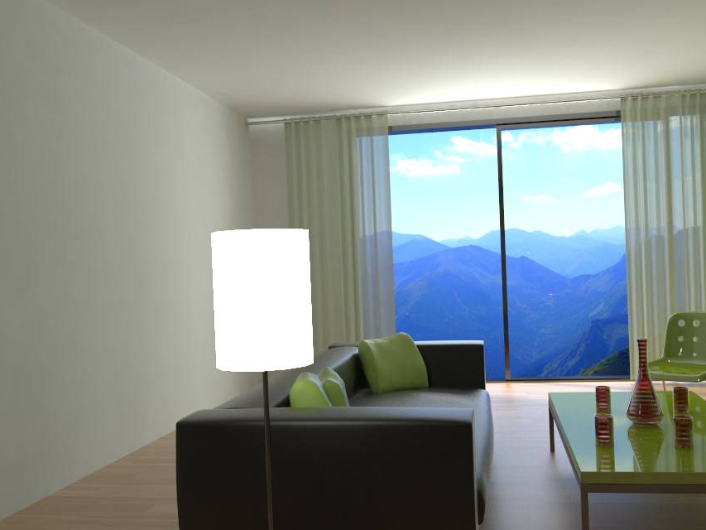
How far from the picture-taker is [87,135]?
4395 mm

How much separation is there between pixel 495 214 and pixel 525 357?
2.58m

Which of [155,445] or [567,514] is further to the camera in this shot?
[155,445]

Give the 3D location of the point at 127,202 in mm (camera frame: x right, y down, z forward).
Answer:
(-1463, -406, 4837)

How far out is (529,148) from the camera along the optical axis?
12840mm

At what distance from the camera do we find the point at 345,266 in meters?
7.04

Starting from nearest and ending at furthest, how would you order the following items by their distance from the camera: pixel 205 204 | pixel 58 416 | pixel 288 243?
pixel 288 243, pixel 58 416, pixel 205 204

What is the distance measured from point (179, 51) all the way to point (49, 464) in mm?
2765

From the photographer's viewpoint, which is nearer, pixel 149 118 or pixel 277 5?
pixel 277 5

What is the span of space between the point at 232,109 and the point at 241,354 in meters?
5.12

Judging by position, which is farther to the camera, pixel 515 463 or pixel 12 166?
pixel 515 463

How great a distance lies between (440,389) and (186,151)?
2809 millimetres

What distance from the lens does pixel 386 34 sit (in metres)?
4.77

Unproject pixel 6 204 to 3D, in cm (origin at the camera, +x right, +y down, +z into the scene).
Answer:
(-169, -29, 365)

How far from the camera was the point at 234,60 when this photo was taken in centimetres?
528

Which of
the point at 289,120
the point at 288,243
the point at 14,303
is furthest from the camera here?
the point at 289,120

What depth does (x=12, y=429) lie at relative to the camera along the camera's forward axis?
3627mm

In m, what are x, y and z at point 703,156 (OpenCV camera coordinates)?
(3.10, -0.96, 6.40)

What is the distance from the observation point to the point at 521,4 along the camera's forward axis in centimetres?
429

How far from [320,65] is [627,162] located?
9.75 ft

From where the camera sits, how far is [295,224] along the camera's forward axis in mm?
7096

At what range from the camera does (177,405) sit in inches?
214

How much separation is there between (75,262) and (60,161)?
22.2 inches
